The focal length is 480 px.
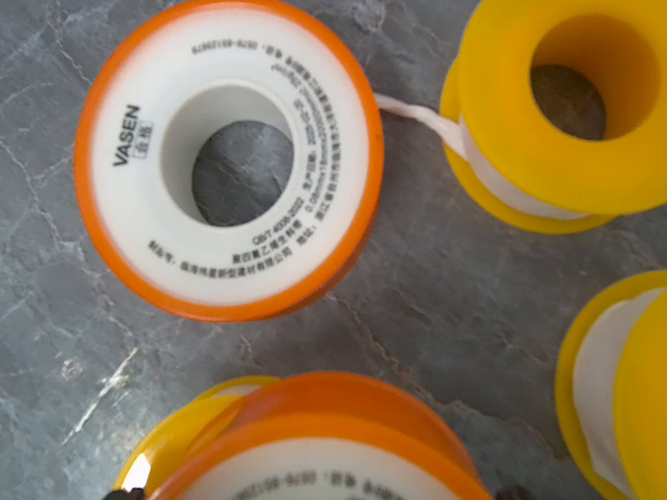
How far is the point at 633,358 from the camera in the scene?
0.10 metres

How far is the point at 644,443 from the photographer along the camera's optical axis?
0.317 ft

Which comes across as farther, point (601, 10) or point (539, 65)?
point (539, 65)

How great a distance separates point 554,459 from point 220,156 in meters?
0.11

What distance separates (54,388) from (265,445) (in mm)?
90

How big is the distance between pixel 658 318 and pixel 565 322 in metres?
0.03

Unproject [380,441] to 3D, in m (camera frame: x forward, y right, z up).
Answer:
(0.068, 0.006, -0.025)

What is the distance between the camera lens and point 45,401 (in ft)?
0.42

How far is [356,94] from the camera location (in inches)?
4.20

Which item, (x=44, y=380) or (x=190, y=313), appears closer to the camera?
(x=190, y=313)

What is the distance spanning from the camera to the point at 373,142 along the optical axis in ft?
0.34

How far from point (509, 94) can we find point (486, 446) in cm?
7.9

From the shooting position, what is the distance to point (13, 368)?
0.422 ft

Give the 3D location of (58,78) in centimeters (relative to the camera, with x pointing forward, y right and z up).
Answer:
(13.6, -8.0, 4.7)

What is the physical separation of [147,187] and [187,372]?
0.156 feet

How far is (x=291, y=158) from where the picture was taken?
0.431ft

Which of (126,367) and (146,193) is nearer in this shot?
(146,193)

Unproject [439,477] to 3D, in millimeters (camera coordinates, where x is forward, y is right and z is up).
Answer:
(68, 14, -29)

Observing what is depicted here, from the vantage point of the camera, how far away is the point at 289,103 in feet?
0.36

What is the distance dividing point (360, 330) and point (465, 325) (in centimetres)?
2.7

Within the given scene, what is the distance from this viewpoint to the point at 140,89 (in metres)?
0.11
